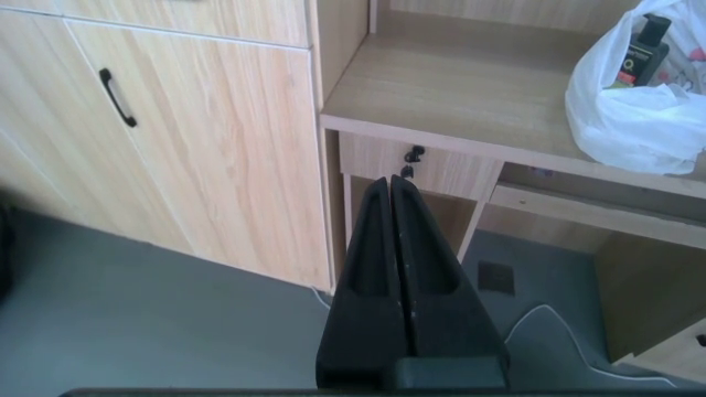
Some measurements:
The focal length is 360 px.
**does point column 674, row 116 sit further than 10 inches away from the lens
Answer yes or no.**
yes

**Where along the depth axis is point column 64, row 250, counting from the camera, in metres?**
Depth: 1.092 metres.

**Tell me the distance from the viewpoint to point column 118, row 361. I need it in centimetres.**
About 90.9 centimetres.

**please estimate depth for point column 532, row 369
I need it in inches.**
I'd say 38.3 inches.

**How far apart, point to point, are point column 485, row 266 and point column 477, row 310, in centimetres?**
The distance is about 116.9 centimetres.

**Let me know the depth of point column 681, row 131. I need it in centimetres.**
49.4 centimetres or so.

